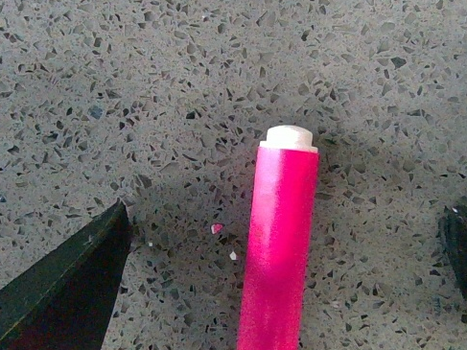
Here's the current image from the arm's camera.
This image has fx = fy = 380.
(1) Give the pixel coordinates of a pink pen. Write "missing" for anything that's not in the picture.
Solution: (278, 253)
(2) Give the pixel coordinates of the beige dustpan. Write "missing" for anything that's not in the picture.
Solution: missing
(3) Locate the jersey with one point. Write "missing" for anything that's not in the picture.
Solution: missing
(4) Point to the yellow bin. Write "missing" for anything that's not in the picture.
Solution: missing
